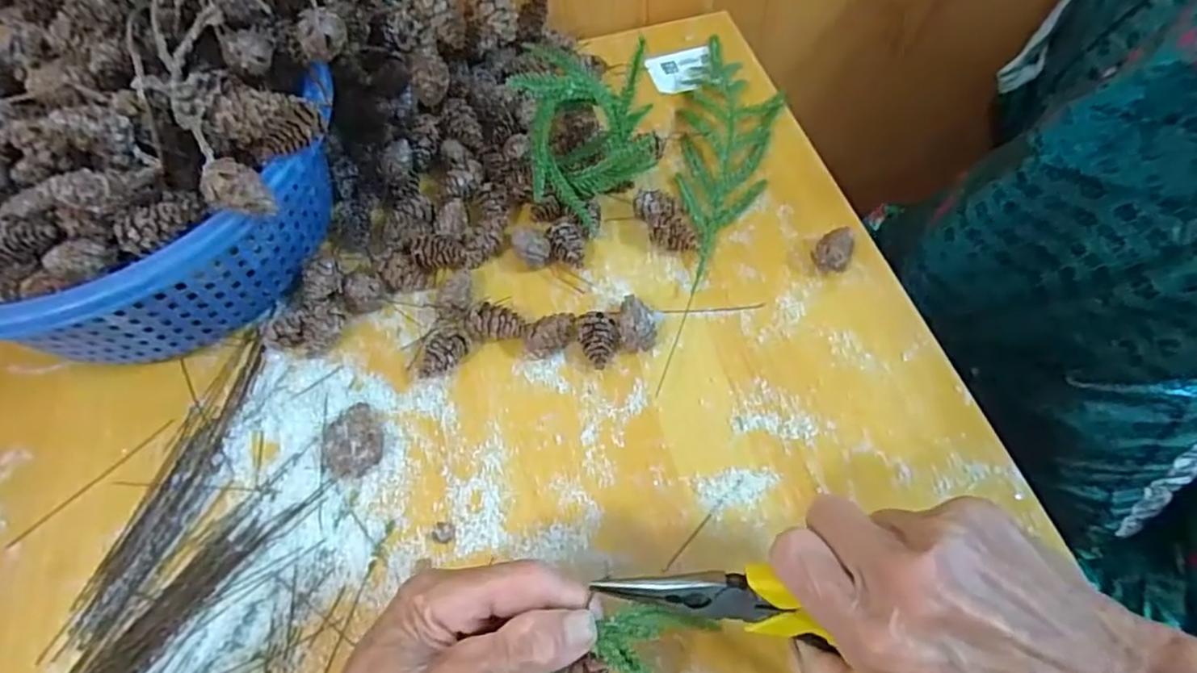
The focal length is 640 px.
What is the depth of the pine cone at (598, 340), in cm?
39.1
